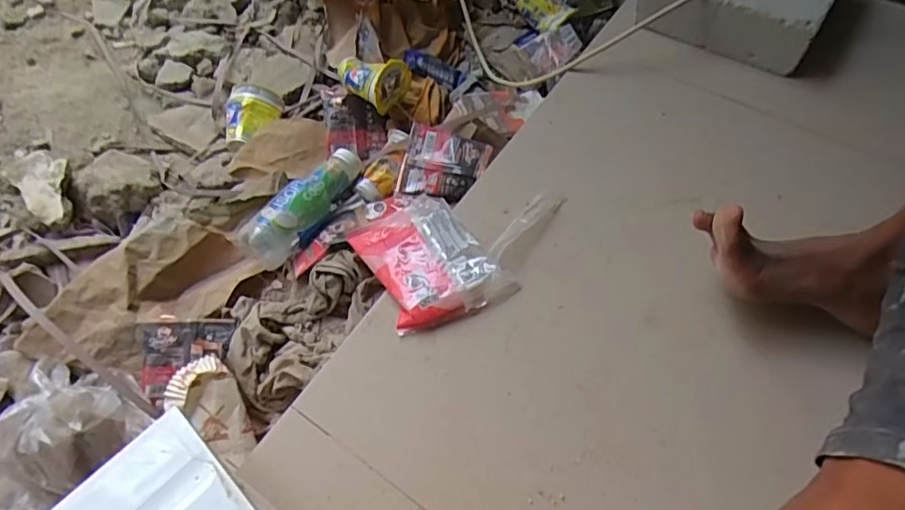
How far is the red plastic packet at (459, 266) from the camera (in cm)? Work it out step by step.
Endpoints: (386, 290), (560, 200)
Physical size ≈ 22.0 cm
Size in the image = √((560 − 386)² + (290 − 200)²) = 196 px
Focal length ≈ 550 px
Distance from the camera = focal length × physical size / size in the image = 550 × 22.0 / 196 = 61.7 cm
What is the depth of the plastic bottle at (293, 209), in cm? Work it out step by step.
Endpoints: (250, 255), (356, 154)
Physical size ≈ 18.1 cm
Size in the image = √((356 − 250)² + (255 − 154)²) = 146 px
Distance from the camera = focal length × physical size / size in the image = 550 × 18.1 / 146 = 68.2 cm
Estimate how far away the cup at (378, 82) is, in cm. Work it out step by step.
Endpoints: (337, 74), (412, 74)
Physical size ≈ 10.3 cm
Size in the image = 412 − 337 = 75 px
Distance from the camera = focal length × physical size / size in the image = 550 × 10.3 / 75 = 75.5 cm
